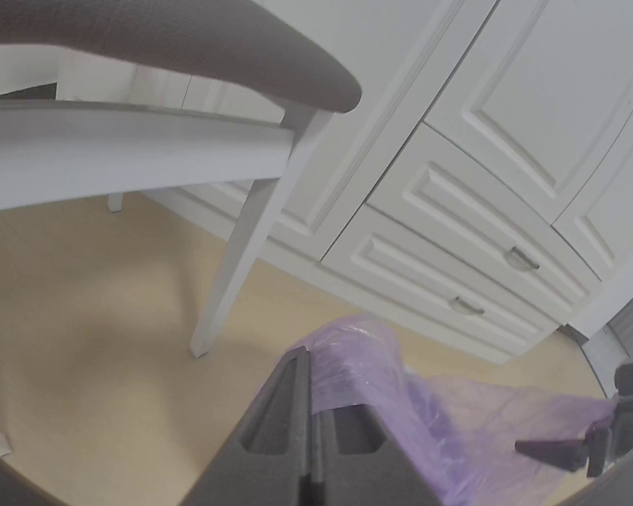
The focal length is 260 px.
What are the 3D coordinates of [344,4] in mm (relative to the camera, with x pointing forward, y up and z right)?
(292, 378, 47)

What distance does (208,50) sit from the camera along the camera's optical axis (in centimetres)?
6.6

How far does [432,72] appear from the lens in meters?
0.339

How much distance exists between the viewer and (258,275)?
23.26 inches

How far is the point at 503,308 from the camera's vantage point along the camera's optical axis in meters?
0.624

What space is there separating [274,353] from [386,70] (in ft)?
1.733

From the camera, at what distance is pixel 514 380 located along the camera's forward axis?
0.790 m

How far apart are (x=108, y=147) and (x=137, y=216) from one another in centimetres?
53.2

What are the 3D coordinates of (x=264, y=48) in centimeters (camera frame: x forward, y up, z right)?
(7.9, 7.7, -2.0)

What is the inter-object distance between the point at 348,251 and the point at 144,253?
1.394 feet

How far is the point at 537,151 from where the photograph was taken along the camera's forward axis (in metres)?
0.383

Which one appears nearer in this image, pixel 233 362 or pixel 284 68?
pixel 284 68

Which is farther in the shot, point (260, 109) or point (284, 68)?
point (260, 109)

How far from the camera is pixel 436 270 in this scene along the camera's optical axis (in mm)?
574

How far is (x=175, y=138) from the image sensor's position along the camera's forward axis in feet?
0.359

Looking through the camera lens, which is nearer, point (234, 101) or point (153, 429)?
point (153, 429)

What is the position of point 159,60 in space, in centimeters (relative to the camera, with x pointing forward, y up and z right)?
(5.8, 5.8, -4.8)

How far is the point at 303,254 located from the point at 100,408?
1.551 ft

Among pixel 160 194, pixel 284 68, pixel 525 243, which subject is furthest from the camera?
pixel 160 194

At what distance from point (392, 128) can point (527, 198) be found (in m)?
0.323

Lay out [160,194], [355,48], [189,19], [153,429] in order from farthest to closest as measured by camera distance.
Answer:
[160,194] → [355,48] → [153,429] → [189,19]

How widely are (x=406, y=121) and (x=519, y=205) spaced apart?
0.972 ft

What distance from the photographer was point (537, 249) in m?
0.499
